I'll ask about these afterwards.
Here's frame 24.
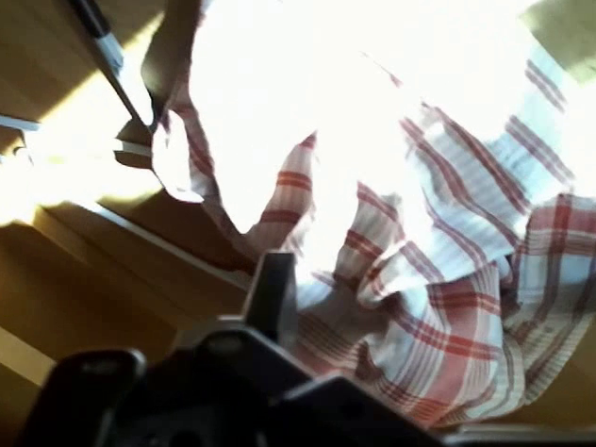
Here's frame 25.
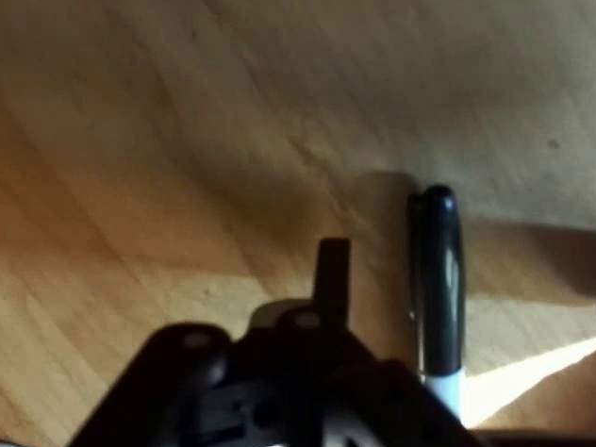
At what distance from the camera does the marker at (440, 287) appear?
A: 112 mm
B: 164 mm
B
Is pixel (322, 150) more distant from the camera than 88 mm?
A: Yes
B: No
A
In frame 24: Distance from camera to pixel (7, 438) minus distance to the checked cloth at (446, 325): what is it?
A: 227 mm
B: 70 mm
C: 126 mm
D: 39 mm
C
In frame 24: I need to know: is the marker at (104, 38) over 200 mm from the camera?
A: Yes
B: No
A
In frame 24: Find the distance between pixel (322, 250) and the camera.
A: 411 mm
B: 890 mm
A
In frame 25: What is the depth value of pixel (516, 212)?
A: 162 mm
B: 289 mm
A
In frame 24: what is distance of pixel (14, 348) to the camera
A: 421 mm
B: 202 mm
A
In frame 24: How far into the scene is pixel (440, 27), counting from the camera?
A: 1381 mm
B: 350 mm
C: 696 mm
B
